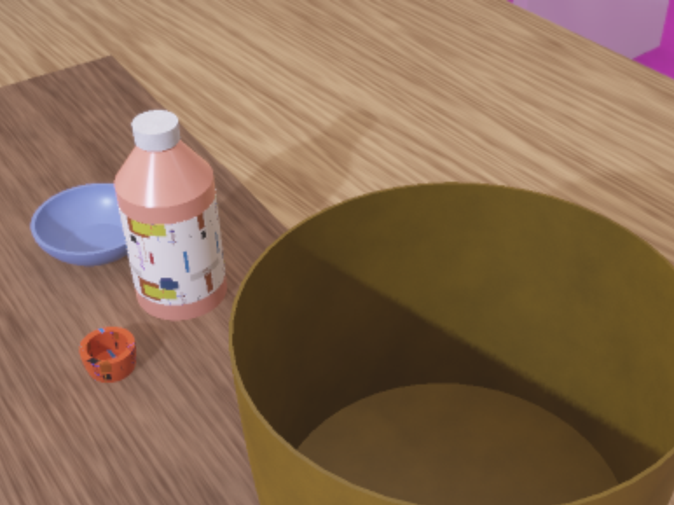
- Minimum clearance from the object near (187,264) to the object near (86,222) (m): 0.012
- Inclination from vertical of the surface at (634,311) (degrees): 3
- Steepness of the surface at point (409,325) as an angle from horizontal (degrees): 85
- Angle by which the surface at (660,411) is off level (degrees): 86
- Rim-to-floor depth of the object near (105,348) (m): 0.016
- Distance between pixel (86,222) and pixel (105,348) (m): 0.155
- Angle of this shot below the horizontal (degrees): 39
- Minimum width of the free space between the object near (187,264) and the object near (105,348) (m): 0.037
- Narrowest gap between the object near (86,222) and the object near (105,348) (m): 0.076
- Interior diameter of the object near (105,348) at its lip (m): 0.028
